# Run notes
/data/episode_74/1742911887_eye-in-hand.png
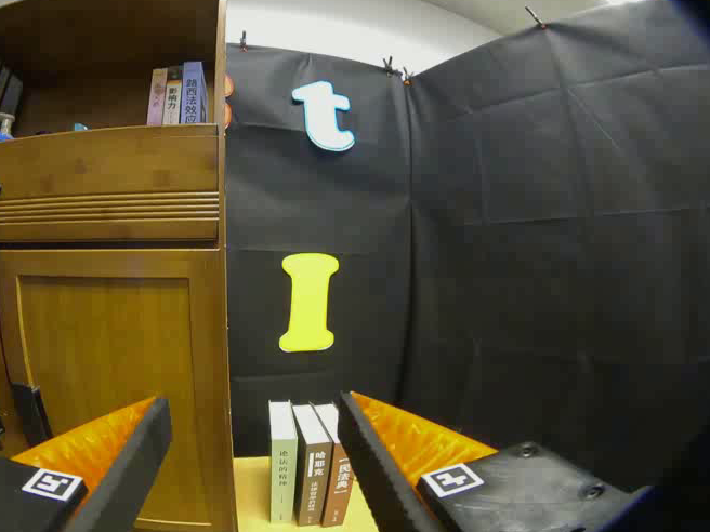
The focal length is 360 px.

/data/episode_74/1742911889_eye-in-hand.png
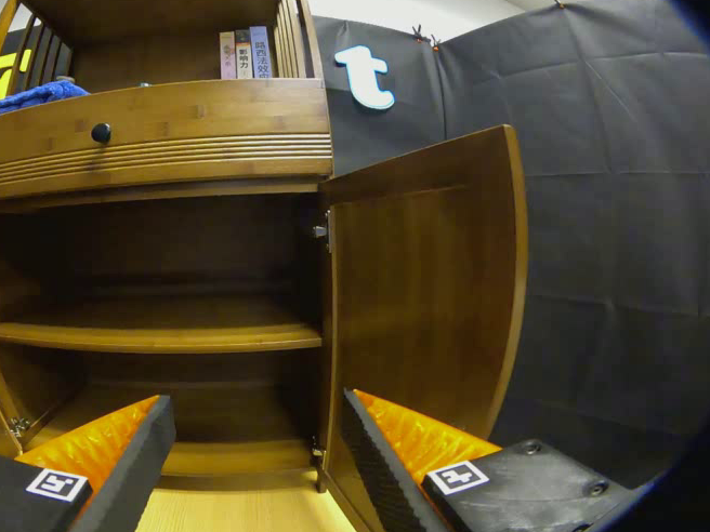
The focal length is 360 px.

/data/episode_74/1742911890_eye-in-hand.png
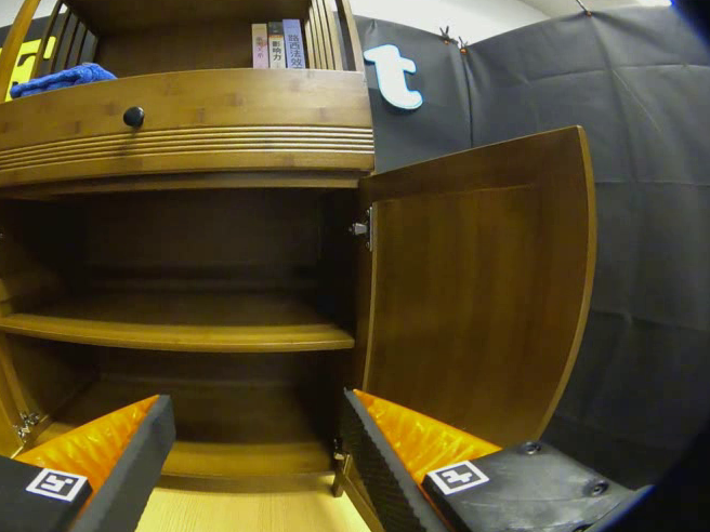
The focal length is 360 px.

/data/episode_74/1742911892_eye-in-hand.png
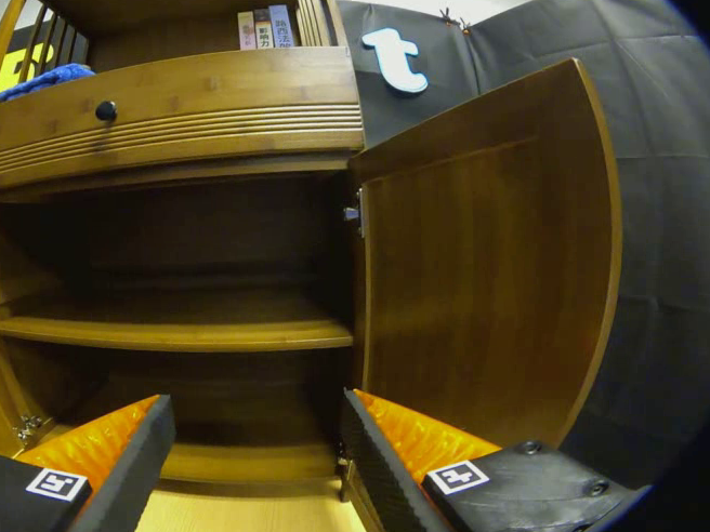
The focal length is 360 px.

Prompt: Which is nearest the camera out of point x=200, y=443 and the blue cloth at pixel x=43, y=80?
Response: the blue cloth at pixel x=43, y=80

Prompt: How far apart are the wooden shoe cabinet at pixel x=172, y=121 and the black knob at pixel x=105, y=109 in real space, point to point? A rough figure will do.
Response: approx. 83 mm

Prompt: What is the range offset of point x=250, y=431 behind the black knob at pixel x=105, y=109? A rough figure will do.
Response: approx. 300 mm

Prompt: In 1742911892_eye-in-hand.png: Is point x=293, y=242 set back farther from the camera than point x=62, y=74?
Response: yes

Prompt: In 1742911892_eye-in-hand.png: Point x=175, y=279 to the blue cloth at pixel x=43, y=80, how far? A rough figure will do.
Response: approx. 539 mm

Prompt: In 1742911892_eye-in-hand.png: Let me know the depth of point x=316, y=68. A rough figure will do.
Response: approx. 342 mm

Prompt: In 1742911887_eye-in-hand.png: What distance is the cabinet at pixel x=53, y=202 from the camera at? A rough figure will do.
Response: approx. 267 mm

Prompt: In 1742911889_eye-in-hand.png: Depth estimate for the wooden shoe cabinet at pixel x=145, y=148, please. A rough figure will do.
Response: approx. 336 mm

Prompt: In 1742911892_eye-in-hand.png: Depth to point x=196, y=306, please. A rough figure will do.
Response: approx. 519 mm

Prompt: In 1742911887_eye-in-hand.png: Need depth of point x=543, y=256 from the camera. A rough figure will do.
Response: approx. 799 mm

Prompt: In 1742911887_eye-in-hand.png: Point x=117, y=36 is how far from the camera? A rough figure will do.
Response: approx. 456 mm

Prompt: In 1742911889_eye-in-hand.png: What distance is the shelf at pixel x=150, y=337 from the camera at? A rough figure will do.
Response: approx. 412 mm

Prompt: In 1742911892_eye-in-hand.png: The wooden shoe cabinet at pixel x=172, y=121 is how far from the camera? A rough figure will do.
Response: approx. 307 mm

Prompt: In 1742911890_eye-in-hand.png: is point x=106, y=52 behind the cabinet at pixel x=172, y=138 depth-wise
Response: yes

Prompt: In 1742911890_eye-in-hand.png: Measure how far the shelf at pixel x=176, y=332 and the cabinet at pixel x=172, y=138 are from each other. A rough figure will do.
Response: approx. 288 mm

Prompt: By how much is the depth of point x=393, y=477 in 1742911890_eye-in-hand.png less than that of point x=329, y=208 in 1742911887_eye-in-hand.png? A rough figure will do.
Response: 913 mm

